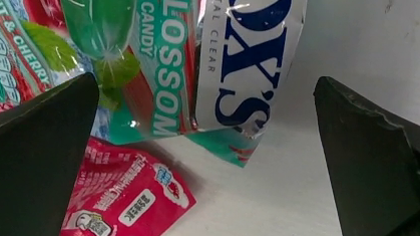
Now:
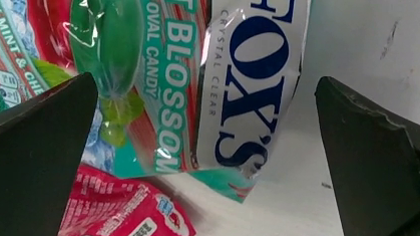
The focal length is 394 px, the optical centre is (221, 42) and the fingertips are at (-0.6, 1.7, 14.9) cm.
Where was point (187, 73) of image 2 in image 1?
[184, 29]
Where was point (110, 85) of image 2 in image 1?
[104, 46]
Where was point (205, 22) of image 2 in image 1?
out of view
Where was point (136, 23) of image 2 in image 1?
out of view
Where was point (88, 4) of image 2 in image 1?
out of view
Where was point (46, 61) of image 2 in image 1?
[36, 23]
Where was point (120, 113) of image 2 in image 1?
[115, 76]
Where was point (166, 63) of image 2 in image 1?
[162, 19]
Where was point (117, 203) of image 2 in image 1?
[114, 173]
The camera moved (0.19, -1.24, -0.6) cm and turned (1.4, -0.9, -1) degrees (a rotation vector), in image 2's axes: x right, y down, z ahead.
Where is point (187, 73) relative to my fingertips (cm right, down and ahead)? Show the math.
Match in image 1: (184, 29)
Lens distortion: small
With the camera's turn undone = (184, 29) rotated by (-1.4, 0.9, 1) degrees = (190, 38)
Disparity in y = 38 − 73 = -35 px
Pixels from centre = 38 − 42 = -4 px
Depth = (focal length × move down − pixels from centre × move ahead) ÷ disparity = (394 × (-1.24) − (-4) × (-0.6)) ÷ (-35) = (-488.56 − 2.4) ÷ (-35) = -490.96 ÷ (-35) = 14.0 cm
Right of the camera = (x − centre x) × depth ÷ focal length = (187 − 221) × 14.0 ÷ 394 = -1.2 cm
Down from the camera = (y − centre y) × depth ÷ focal length = (73 − 42) × 14.0 ÷ 394 = 1.1 cm
From the fingertips = (right, down, depth) − fingertips = (-1.2, 1.1, 14.0) − (-0.6, 1.7, 14.9) = (-0.6, -0.6, -0.9) cm
If I closed now, would that point be between the fingertips? maybe
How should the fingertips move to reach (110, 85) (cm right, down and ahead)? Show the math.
Match in image 1: (104, 46)
Lens distortion: small
With the camera's turn undone = (104, 46) rotated by (-1.4, 0.9, 1) degrees = (111, 54)
Disparity in y = 54 − 85 = -31 px
Pixels from centre = 54 − 42 = 12 px
Depth = (focal length × move down − pixels from centre × move ahead) ÷ disparity = (394 × (-1.24) − 12 × (-0.6)) ÷ (-31) = (-488.56 − (-7.2)) ÷ (-31) = -481.36 ÷ (-31) = 15.5 cm
Right of the camera = (x − centre x) × depth ÷ focal length = (110 − 221) × 15.5 ÷ 394 = -4.4 cm
Down from the camera = (y − centre y) × depth ÷ focal length = (85 − 42) × 15.5 ÷ 394 = 1.7 cm
From the fingertips = (right, down, depth) − fingertips = (-4.4, 1.7, 15.5) − (-0.6, 1.7, 14.9) = (-3.8, 0.0, 0.6) cm
If I closed now, would that point be between the fingertips? maybe
